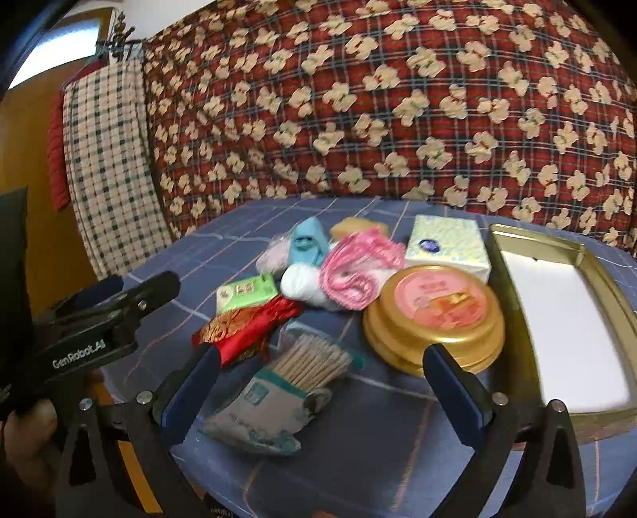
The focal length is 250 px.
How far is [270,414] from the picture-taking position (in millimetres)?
127

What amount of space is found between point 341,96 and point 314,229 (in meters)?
0.40

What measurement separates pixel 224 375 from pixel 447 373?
18.0 cm

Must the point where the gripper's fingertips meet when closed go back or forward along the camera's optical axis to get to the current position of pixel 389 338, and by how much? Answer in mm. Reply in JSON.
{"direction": "forward", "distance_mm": 33}

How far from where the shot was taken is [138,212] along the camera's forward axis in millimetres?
758

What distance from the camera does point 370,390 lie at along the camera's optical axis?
0.17 metres

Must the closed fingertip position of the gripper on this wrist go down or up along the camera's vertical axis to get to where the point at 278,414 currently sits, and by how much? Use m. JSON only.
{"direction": "down", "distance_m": 0.048}

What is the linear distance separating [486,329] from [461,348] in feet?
0.08

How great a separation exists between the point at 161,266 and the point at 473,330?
18.76 inches

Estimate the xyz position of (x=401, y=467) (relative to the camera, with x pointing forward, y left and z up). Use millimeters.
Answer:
(112, -51, -122)

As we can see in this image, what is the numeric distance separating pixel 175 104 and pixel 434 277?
38.87 inches

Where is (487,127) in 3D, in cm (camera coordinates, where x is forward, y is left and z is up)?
(34.6, -34.0, 30.1)

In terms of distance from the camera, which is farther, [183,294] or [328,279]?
[183,294]

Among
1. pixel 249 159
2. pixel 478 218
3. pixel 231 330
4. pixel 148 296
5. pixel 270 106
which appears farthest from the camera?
pixel 249 159

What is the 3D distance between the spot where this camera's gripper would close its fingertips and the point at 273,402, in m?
0.05

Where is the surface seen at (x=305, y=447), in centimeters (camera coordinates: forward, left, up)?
(13.4, 1.1, -11.5)

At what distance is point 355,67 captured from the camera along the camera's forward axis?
37.6 cm

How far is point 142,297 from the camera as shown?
110mm

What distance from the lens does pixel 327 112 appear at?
461 millimetres

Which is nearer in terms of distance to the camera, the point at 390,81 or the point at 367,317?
the point at 367,317

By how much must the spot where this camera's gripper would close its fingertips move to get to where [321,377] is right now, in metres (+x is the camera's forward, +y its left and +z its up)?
(0.023, 0.001, -0.031)

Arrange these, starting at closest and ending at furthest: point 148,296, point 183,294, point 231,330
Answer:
point 148,296 < point 231,330 < point 183,294

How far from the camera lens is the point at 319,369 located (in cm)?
15.4

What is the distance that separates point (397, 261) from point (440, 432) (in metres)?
0.14

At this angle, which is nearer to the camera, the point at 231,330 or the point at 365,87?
the point at 231,330

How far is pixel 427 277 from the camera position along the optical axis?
19.5 centimetres

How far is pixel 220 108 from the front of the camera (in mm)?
542
